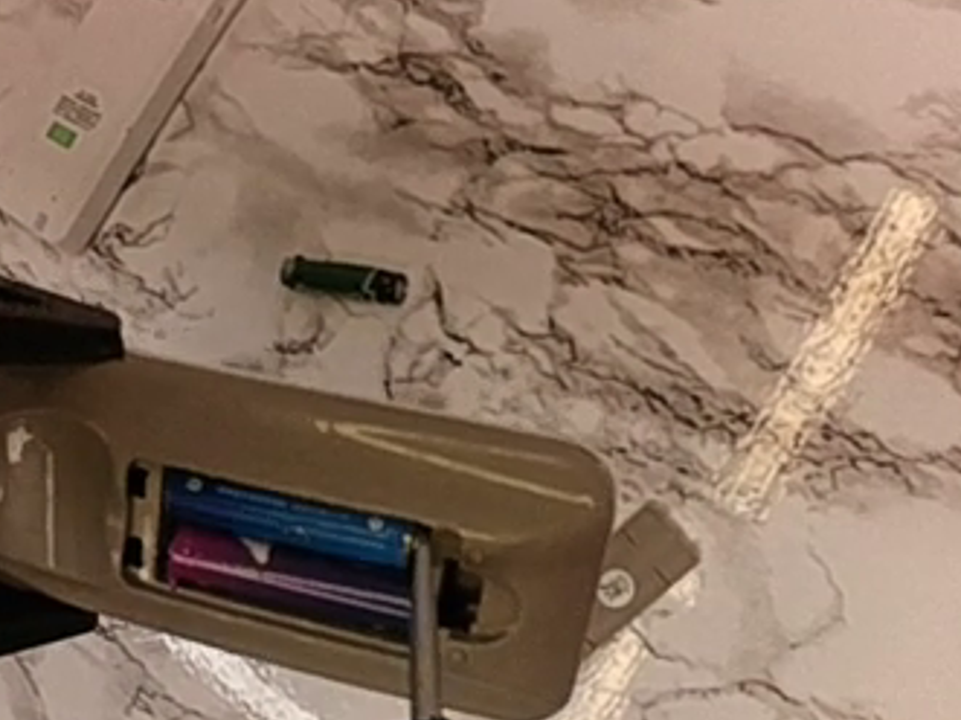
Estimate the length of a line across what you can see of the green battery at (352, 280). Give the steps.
Actual span ~ 4.2 cm
Endpoints: (283, 270), (404, 289)
Span in the image = sqrt((404 - 283)**2 + (289 - 270)**2) = 122 px
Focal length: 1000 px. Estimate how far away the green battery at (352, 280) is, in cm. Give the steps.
Depth = focal length * actual span / span in the image = 1000 * 4.2 / 122 = 34.4 cm
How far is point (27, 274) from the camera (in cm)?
37.8
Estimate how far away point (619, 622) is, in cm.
28.9
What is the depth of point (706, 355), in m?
0.29
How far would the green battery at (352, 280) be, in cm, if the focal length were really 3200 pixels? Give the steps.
Depth = focal length * actual span / span in the image = 3200 * 4.2 / 122 = 110.2 cm
